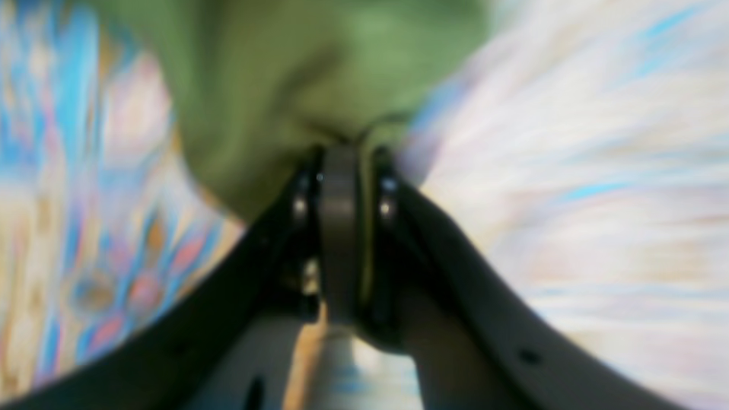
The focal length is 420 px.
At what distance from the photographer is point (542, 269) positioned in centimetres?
14.7

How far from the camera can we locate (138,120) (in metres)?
0.169

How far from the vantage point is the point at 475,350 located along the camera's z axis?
6.1 centimetres

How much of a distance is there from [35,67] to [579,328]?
24.3 centimetres

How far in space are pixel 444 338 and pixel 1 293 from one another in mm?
195

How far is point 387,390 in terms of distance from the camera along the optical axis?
150mm

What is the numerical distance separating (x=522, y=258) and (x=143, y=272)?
145mm

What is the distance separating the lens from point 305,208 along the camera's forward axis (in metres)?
0.097

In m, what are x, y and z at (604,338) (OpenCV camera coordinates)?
(0.081, 0.045, 0.143)

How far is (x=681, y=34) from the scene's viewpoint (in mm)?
148

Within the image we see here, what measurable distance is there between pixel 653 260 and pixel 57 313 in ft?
0.743

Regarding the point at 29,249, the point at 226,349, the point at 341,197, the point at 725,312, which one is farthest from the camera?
the point at 29,249

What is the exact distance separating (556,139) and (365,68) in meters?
0.074

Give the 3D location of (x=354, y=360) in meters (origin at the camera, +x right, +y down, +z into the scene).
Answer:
(-0.004, 0.056, 0.152)

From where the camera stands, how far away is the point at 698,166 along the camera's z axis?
14.4 centimetres

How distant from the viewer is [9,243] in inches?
6.83

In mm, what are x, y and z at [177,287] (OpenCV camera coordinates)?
(-73, 32, 161)

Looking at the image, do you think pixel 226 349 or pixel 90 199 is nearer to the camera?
pixel 226 349

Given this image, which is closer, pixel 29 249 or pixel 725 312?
pixel 725 312

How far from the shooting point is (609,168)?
0.485ft

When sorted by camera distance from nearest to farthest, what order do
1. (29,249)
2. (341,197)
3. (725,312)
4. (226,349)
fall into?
(226,349), (341,197), (725,312), (29,249)

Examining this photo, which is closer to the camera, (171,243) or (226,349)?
(226,349)

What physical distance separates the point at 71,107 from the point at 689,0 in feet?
0.797
